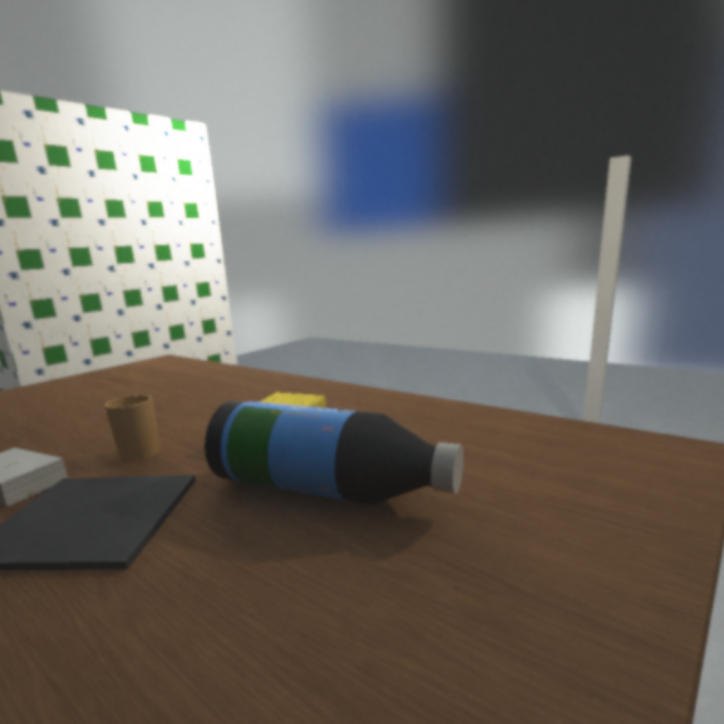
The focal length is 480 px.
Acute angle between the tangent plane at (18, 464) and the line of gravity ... 90 degrees
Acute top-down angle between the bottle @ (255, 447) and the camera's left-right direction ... 23 degrees
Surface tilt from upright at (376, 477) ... 1 degree
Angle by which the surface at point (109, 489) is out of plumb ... 90 degrees
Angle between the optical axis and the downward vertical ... 77 degrees
